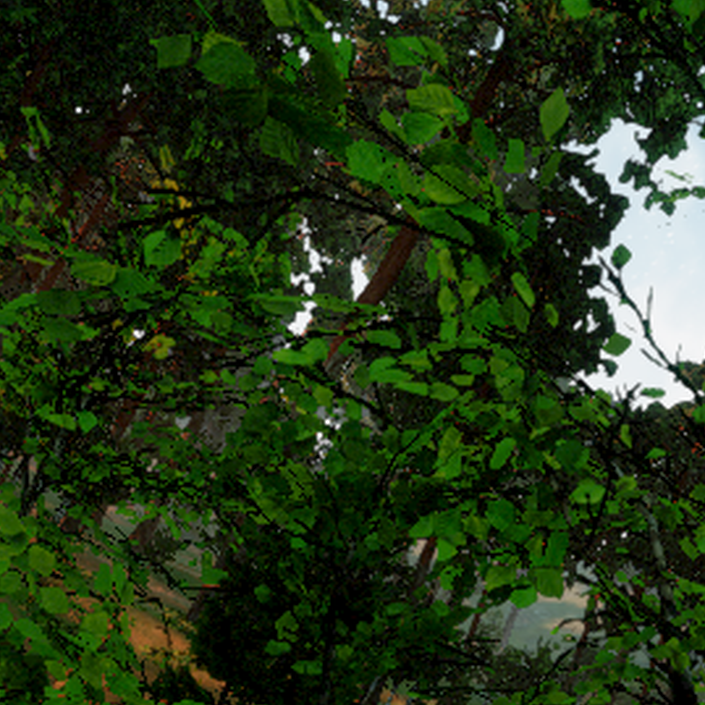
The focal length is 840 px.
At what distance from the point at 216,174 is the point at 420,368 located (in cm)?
3972

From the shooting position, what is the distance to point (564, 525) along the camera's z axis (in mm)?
5738

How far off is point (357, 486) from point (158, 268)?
37.3 ft

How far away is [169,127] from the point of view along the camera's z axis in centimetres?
4301

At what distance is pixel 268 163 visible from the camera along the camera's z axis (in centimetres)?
4769

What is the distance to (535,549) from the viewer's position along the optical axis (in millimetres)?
5634

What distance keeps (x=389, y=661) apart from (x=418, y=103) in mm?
3300

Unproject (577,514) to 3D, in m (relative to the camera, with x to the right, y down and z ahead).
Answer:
(1.58, 1.16, 5.61)

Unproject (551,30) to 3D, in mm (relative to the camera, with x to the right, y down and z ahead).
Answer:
(7998, -11982, 35433)

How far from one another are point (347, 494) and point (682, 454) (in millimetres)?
53032

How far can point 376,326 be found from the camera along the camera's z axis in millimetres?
3458

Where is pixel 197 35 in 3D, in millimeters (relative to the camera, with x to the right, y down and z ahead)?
(-764, -1554, 4867)

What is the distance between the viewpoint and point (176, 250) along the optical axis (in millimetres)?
3725

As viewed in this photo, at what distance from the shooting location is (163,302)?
134 inches

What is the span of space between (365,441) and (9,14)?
18.3ft

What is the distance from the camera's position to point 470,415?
9730 millimetres

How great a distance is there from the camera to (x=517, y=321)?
14.8 ft
